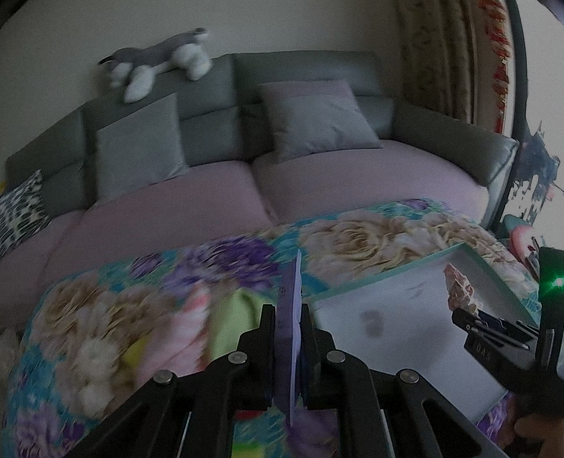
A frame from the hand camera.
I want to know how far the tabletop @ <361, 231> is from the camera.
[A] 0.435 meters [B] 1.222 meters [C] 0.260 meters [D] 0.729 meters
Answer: A
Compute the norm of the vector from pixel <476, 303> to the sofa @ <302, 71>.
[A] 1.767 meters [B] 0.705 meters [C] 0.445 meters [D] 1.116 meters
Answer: D
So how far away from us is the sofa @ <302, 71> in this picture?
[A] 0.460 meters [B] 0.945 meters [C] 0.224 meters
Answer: B
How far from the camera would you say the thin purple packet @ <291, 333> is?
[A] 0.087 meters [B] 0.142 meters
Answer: A
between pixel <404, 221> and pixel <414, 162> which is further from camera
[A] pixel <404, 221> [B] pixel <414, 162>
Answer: B
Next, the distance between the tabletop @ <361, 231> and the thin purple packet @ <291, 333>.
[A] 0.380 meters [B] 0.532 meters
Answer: A
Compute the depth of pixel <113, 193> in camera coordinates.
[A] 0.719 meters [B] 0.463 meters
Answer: A
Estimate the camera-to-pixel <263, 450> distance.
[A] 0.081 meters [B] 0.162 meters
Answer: B
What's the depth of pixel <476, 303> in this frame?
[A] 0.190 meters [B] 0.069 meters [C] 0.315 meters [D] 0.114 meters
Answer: A
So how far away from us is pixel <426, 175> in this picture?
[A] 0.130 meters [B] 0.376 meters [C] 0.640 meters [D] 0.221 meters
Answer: C
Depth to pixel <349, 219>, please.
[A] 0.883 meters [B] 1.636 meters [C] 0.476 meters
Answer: C
